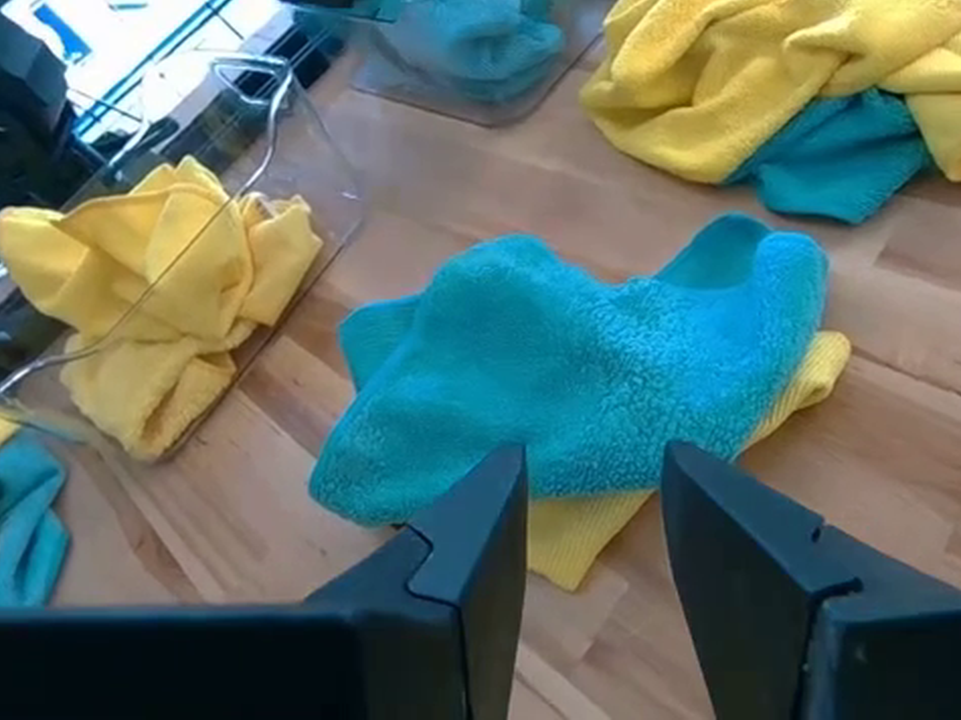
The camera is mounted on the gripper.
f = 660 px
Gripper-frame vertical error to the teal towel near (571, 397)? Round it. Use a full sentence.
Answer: The TCP, moving up or down in the gripper's frame to center on the teal towel near (571, 397), needs to go 2 inches down.
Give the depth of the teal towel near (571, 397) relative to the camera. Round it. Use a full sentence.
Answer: Looking through the camera, the teal towel is about 10 inches away.
